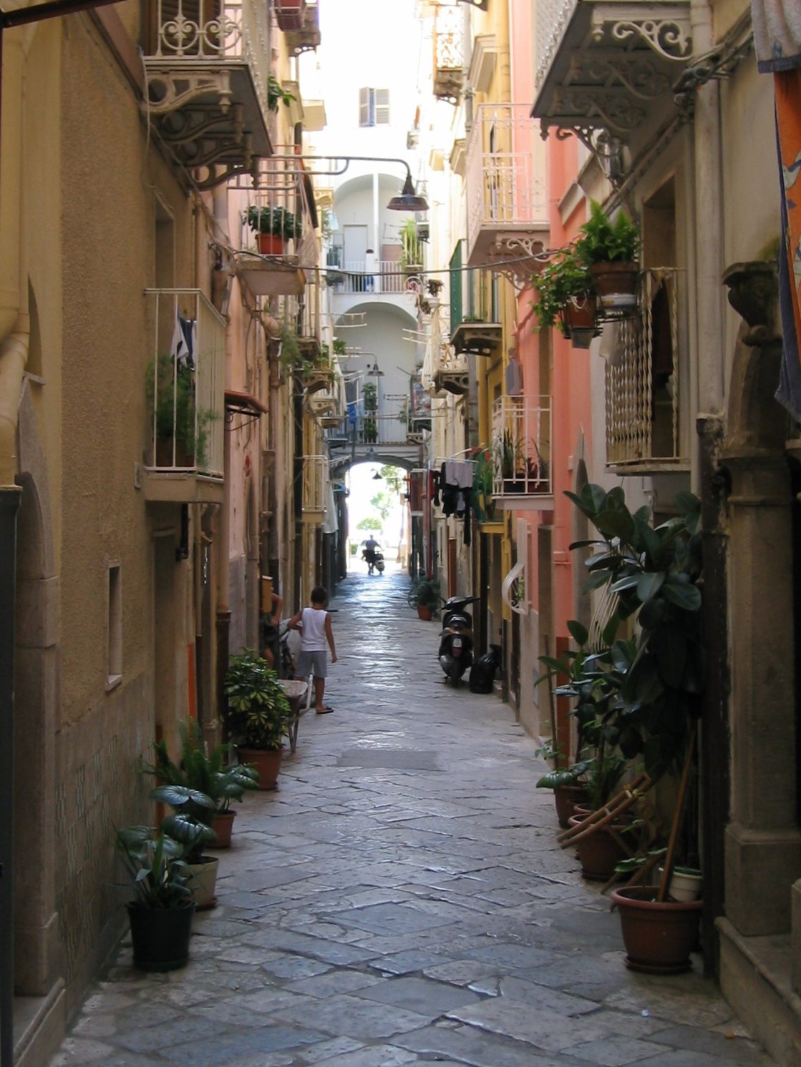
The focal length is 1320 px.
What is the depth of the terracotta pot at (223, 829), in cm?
999.2
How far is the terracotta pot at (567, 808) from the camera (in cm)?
1065.6
